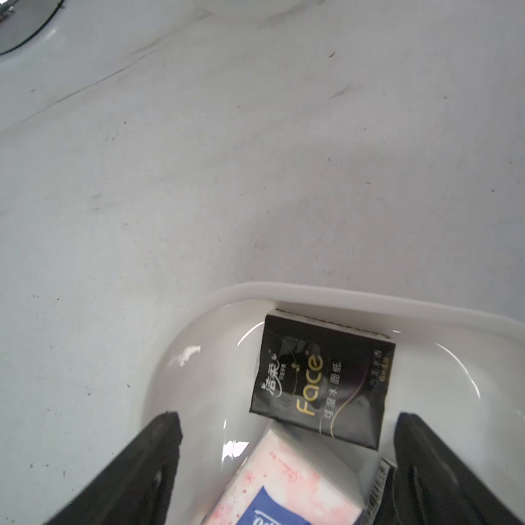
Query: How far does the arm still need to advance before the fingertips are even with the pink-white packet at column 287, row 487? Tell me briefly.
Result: 1.3cm ahead.
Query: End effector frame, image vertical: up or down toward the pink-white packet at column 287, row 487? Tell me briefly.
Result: Nudge it down.
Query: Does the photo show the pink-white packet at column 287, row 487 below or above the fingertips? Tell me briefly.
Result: The pink-white packet at column 287, row 487 appears below the fingertips in the photo.
